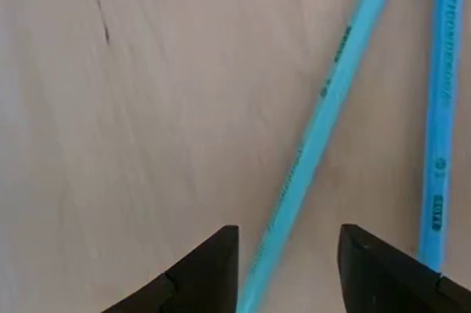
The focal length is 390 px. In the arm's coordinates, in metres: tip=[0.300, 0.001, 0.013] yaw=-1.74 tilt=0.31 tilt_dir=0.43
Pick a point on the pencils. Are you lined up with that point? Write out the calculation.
Pencils: at (307, 164)
Going straight down, the gripper lands at: (298, 226)
Gap right in the image ≈ 0.004 m
Gap up in the image ≈ 0.021 m
Image right, in the arm's axes = (cos(yaw), sin(yaw)) = (cos(-1.74), sin(-1.74)) = (-0.168, -0.986)
Image up, in the arm's axes = (-sin(yaw), cos(yaw)) = (0.986, -0.168)
Move = gap right × image right + gap up × image up = 0.004 × (-0.168, -0.986) + 0.021 × (0.986, -0.168) = (0.020, -0.007) m
New position = tip + move = (0.300, 0.001) + (0.020, -0.007) = (0.320, -0.006) m
Distance to move = √(0.020² + (-0.007)²) = 0.021 m
Lined up (within 0.02 m)? 0.021 ≥ 0.02, so no
